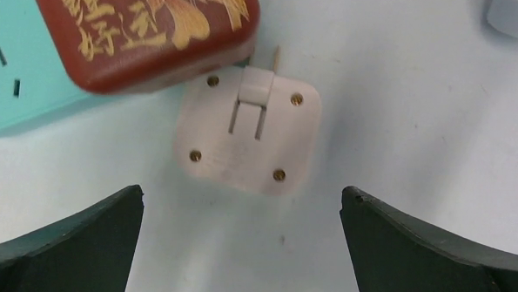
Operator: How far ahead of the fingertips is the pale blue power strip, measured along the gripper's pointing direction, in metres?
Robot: 0.038
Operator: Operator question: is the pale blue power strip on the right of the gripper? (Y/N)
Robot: N
